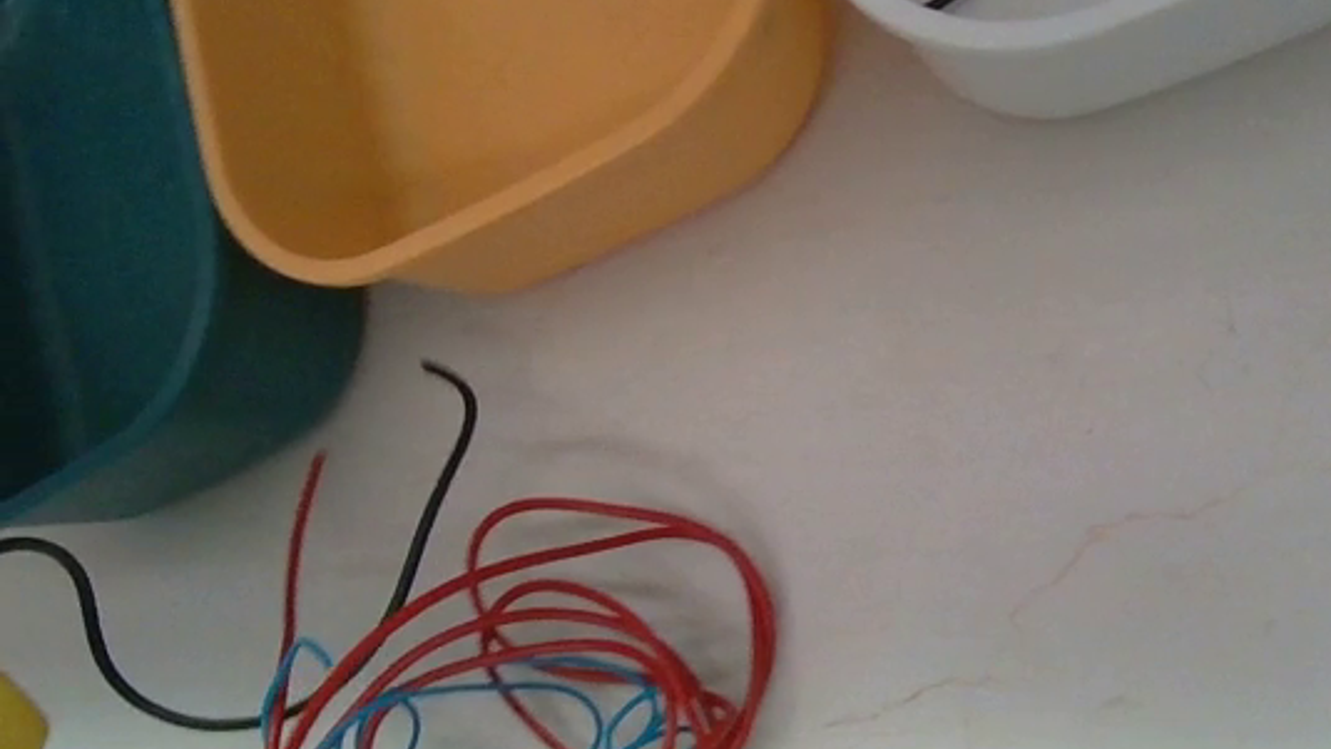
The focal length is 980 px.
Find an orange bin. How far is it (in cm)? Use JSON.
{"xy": [456, 90], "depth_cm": 29.9}
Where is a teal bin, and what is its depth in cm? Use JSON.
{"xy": [157, 424], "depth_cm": 25.1}
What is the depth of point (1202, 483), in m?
0.222
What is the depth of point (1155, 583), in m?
0.224
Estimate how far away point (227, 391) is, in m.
0.263
